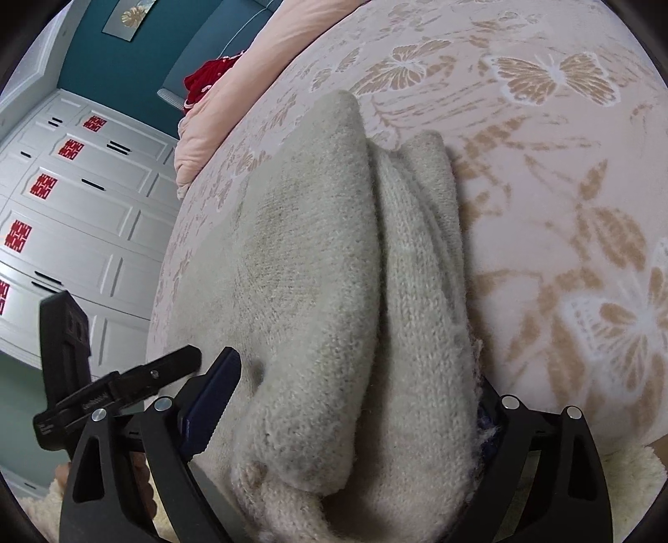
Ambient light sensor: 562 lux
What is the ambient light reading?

The ambient light sensor reads 562 lux.

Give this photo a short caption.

Gripper beside folded knitwear on a bed

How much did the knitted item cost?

Can't tell from the photo

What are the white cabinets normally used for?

Storing clothes and belongings

Can you measure point [318, 382] to the pink quilt at [208, 138], in cm?

111.1

